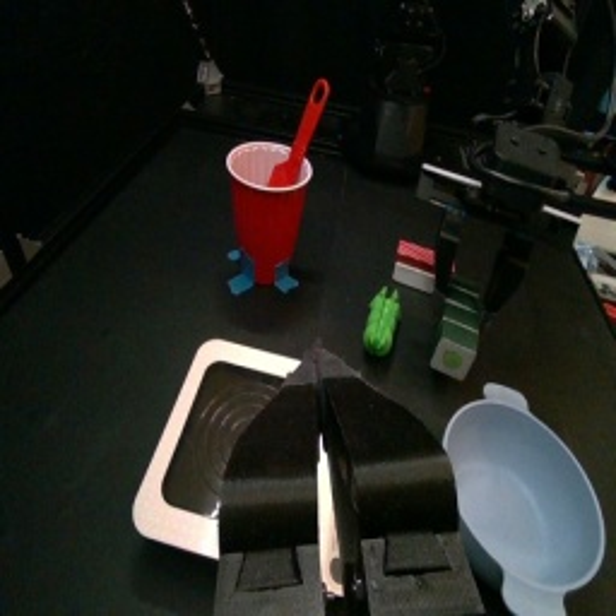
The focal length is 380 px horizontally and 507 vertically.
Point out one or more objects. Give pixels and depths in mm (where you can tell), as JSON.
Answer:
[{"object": "table", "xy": [135, 265]}, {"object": "stove", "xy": [179, 453], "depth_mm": 313}]

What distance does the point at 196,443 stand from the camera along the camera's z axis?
320 mm

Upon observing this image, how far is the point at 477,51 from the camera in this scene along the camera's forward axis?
795mm

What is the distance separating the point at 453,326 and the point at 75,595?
36.5cm

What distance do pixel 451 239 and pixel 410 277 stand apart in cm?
14.4

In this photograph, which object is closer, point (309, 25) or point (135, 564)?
point (135, 564)

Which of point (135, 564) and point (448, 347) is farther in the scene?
point (448, 347)

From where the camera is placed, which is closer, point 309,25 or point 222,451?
point 222,451

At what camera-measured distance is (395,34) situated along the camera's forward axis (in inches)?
25.47

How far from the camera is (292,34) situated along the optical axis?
0.86 meters

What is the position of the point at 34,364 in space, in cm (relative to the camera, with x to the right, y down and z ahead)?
(-28.1, 4.1, 38.2)

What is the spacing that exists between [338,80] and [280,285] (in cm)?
55.9

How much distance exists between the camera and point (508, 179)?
0.31 metres

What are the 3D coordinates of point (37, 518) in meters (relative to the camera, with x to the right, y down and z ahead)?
(-0.217, 0.125, 0.298)

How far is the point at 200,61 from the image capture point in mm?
879

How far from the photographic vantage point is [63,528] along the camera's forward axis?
295mm

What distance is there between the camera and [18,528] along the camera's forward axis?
0.29 meters

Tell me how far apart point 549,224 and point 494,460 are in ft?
0.55
